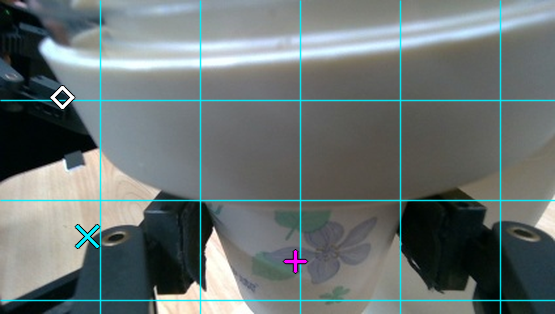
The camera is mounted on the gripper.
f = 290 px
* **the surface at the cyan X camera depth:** 0.267 meters
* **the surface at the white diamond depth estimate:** 0.165 meters
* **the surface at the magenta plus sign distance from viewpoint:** 0.062 meters
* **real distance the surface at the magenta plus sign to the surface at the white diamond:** 0.176 meters
